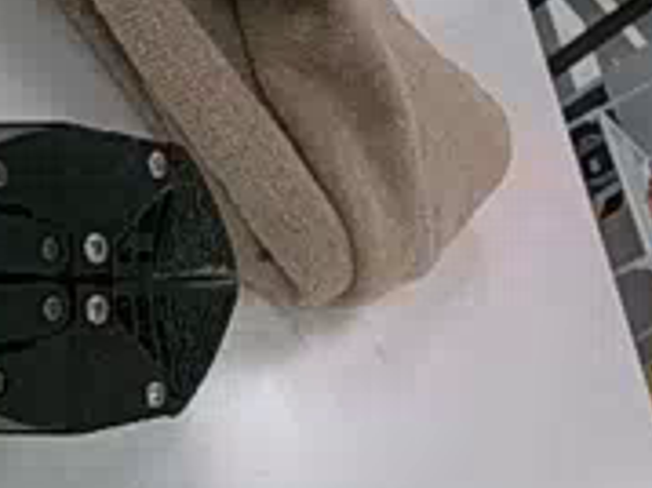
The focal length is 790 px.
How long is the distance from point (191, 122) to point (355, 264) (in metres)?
0.07

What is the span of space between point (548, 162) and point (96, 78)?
353 millimetres

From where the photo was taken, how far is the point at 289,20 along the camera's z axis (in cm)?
32.4

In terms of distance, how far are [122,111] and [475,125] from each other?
15.8 centimetres

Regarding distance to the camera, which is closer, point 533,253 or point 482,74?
point 533,253

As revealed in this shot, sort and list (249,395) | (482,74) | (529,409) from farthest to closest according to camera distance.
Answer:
(482,74)
(529,409)
(249,395)

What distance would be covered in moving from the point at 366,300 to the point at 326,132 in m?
0.07

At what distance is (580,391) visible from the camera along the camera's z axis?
0.41 metres

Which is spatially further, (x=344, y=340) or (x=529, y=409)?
(x=529, y=409)

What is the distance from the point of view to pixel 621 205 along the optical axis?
2.44m

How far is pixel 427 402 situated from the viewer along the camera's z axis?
1.035 feet

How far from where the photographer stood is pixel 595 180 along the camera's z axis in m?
2.61

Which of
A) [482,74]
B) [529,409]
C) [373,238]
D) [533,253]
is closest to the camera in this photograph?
[373,238]

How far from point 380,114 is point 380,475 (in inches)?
5.27

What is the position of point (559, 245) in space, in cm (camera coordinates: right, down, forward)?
(14.9, 0.1, 49.0)

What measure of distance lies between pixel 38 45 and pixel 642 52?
2725 millimetres

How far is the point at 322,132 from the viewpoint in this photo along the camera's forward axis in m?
0.31

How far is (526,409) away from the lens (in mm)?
365

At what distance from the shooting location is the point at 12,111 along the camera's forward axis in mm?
264

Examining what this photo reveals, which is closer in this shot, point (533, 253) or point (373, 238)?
point (373, 238)

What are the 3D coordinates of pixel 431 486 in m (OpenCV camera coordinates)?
(0.039, 0.090, 0.290)

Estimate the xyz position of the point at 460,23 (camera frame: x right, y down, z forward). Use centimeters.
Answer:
(9.8, -16.0, 57.4)

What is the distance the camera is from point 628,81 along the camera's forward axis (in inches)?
104.55
